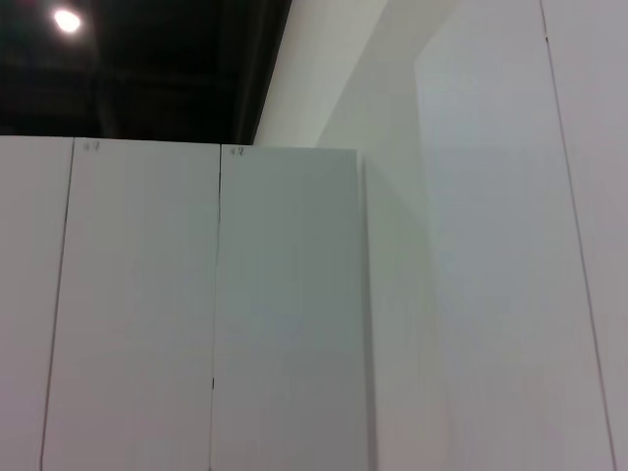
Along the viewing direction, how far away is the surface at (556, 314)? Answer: 0.626 metres
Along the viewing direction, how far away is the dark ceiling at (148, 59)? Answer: 5.394 metres
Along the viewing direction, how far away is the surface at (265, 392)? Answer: 1.277 metres
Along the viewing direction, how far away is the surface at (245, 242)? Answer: 1.382 metres
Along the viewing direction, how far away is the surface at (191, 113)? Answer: 5.962 metres
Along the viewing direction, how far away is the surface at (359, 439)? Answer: 1.240 metres
